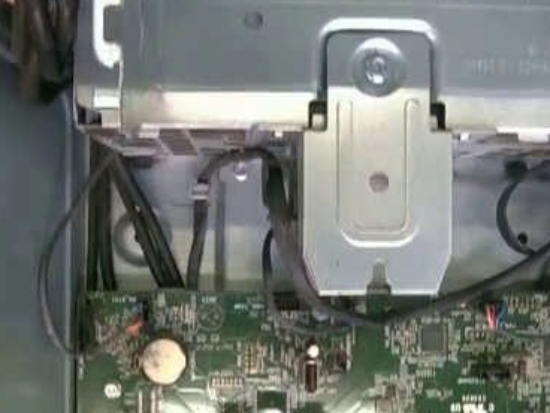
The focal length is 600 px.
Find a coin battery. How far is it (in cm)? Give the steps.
Position in the image: (160, 358)
Endpoints: (151, 380), (175, 340)
Size in the image = sqrt((175 - 151)^2 + (380 - 340)^2) = 47 px
True size: about 2.1 cm
Depth = focal length * true size / size in the image = 600 * 2.1 / 47 = 26.8 cm
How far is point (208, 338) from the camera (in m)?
0.270
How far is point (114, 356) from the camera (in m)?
0.268
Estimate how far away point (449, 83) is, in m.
0.193
